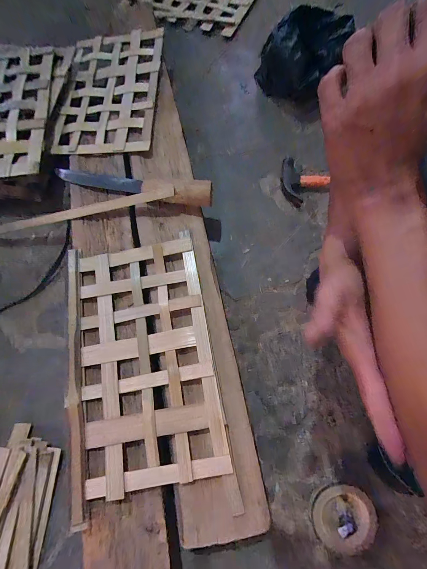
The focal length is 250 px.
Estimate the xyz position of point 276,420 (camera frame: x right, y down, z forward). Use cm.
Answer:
(10.1, 22.0, 40.9)

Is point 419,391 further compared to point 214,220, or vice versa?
point 214,220

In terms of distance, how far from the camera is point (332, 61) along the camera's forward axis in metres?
0.58

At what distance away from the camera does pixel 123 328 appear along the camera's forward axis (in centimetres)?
40.4

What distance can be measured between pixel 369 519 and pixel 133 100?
0.84 meters

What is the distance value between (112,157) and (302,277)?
0.44m

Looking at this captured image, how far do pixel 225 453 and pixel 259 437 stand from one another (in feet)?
0.30

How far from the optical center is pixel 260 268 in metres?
0.49

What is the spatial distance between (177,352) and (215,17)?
899 mm

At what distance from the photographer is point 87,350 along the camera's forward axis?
39.2 cm

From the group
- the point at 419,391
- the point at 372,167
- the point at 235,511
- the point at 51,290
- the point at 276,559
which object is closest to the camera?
the point at 419,391

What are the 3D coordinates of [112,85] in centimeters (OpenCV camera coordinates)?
(-22.5, -44.4, 56.5)

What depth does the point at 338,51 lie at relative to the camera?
0.56 m

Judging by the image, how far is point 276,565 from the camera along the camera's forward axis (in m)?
0.36

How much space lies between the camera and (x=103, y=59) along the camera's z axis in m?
0.59

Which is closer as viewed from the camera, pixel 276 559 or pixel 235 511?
pixel 235 511

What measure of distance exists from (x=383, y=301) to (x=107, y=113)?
624 mm

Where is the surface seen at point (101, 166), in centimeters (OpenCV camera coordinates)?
(-22.7, -23.9, 51.1)

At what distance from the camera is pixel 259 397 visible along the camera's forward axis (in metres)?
0.42

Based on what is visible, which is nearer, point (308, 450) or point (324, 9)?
point (308, 450)

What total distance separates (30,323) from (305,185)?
23.69 inches

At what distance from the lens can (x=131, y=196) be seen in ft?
1.49

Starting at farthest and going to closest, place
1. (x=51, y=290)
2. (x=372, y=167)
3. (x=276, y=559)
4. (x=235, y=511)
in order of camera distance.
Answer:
(x=51, y=290), (x=276, y=559), (x=235, y=511), (x=372, y=167)
